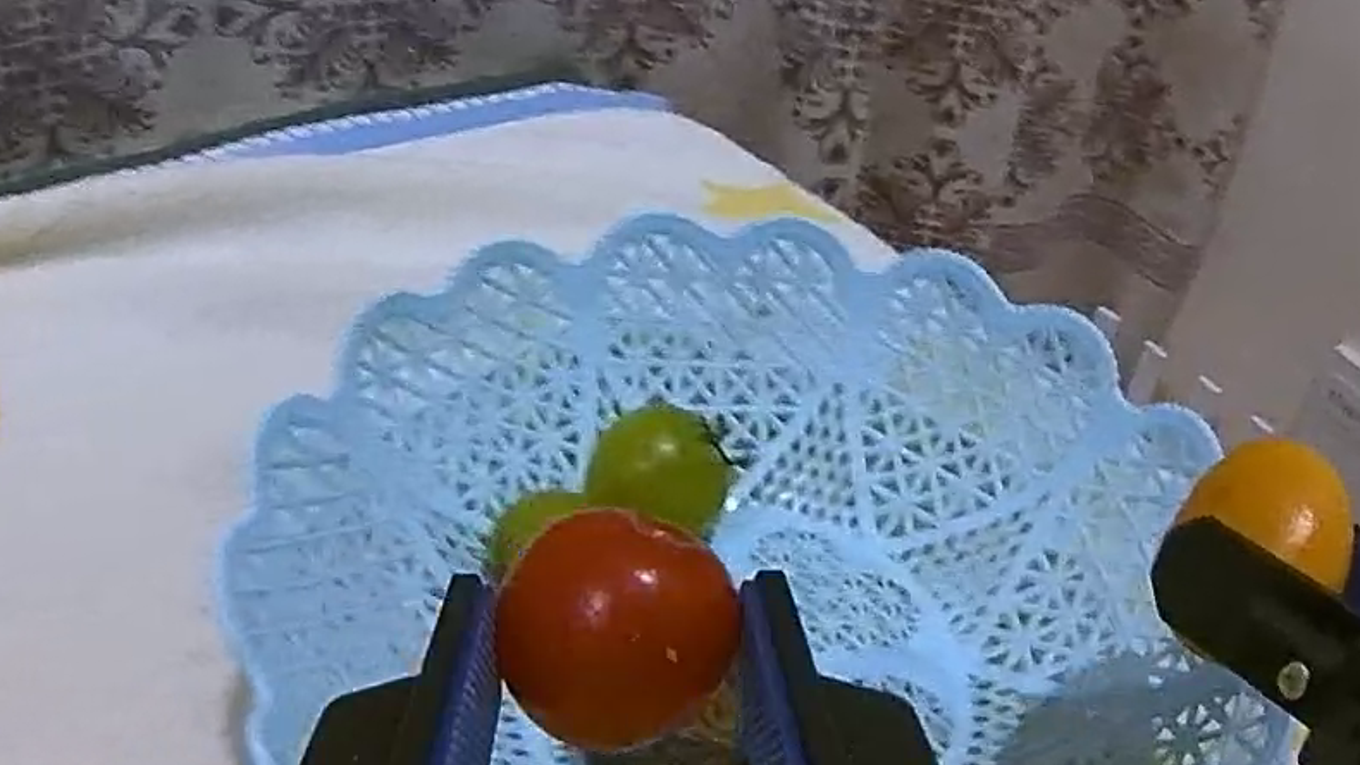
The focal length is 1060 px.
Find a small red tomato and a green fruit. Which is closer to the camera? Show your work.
Small red tomato: at (613, 615), depth ≈ 11.3 cm
Green fruit: at (651, 460), depth ≈ 24.5 cm
Compare the depths: 11.3 < 24.5
Closer: small red tomato
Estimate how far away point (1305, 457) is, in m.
0.16
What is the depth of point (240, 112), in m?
0.47
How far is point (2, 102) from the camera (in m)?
0.39
